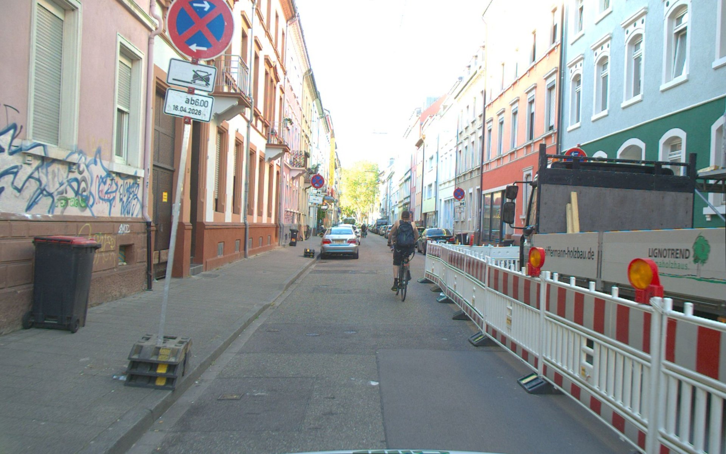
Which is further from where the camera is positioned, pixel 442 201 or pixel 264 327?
pixel 442 201

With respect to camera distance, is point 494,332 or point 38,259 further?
point 494,332

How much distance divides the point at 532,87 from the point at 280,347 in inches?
925

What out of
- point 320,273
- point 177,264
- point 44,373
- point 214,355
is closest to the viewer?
point 44,373

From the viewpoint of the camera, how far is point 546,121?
2612 cm

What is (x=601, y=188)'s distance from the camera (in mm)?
9211

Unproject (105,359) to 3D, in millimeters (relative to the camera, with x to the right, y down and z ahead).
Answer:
(-2543, 1255, 5896)

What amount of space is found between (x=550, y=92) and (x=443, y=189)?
2923 centimetres

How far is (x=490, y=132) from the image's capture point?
3731cm

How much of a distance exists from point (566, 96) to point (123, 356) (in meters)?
21.1

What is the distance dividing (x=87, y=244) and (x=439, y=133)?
171 ft

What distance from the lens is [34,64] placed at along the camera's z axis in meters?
7.49

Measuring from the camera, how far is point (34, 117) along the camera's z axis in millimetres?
7533

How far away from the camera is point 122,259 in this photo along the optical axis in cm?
1048

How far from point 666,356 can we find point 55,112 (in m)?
7.58

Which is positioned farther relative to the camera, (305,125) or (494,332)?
(305,125)

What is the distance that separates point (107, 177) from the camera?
9.43 metres

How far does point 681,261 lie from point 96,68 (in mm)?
7985

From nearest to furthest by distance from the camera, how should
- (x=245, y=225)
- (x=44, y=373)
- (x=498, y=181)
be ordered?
1. (x=44, y=373)
2. (x=245, y=225)
3. (x=498, y=181)

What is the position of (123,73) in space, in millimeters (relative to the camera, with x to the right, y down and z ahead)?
(-4159, -2421, 10329)

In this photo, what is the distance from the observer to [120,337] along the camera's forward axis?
23.0 feet

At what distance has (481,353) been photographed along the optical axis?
7.47 meters

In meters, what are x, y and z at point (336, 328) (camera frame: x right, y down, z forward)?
(-0.48, 1.47, 8.91)
